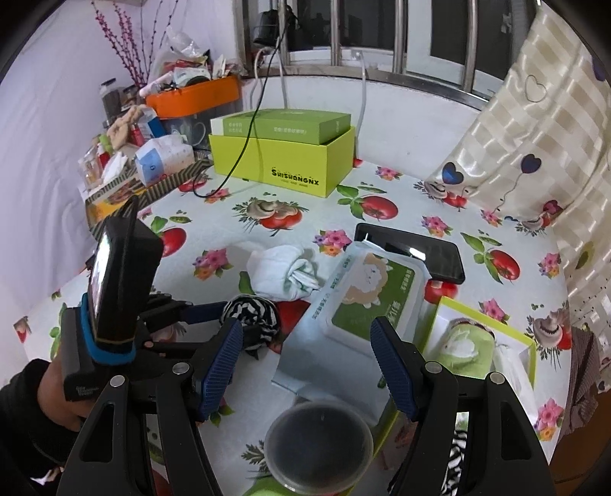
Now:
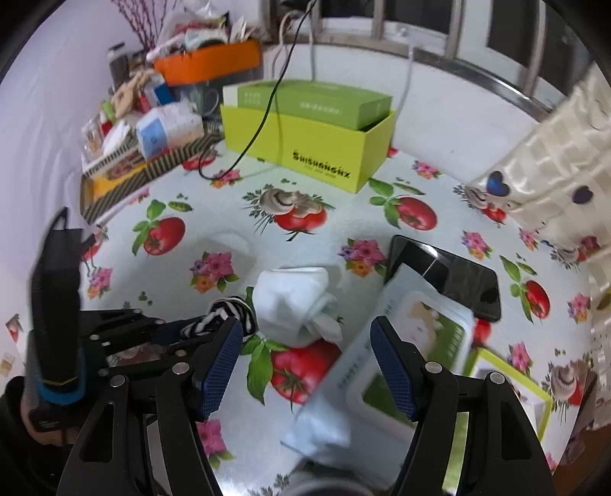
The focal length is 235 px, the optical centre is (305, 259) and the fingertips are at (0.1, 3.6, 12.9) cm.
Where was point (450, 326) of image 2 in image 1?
[401, 269]
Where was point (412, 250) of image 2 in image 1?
[375, 233]
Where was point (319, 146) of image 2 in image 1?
[291, 161]
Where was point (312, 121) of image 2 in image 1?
[284, 142]
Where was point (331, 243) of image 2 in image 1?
[306, 234]
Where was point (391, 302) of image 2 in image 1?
[350, 257]
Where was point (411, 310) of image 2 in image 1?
[365, 259]
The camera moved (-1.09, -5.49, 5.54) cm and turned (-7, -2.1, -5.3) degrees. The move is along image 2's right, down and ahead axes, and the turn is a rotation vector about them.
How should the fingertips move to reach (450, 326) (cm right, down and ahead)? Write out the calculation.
Match in image 1: (401, 269)
Lens distortion: too large to triangulate
Depth ≈ 13.8 cm
Right of the camera ≈ 10.3 cm
Down from the camera ≈ 4.7 cm
Offset = (right, down, depth) − fingertips = (10.3, 4.7, 13.8) − (0.1, 3.6, 12.9) = (10.2, 1.1, 0.9) cm
Would closing now pinch that exact spot? no
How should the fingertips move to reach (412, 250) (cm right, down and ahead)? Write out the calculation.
Match in image 1: (375, 233)
Lens distortion: small
Without the rotation = (375, 233) rotated by (7, 2.1, 5.3) degrees = (390, 210)
Shift in y = 210 − 250 = -40 px
Pixels from centre = 210 − 259 = -49 px
Depth = (focal length × move down − pixels from centre × move ahead) / shift = (235 × (-5.49) − (-49) × 5.54) / (-40) = (-1290.15 − (-271.46)) / (-40) = -1018.69 / (-40) = 25.5 cm
Right of the camera ≈ 12.6 cm
Down from the camera ≈ -1.1 cm
Offset = (right, down, depth) − fingertips = (12.6, -1.1, 25.5) − (0.1, 3.6, 12.9) = (12.5, -4.7, 12.6) cm
Would closing now pinch that exact spot? no
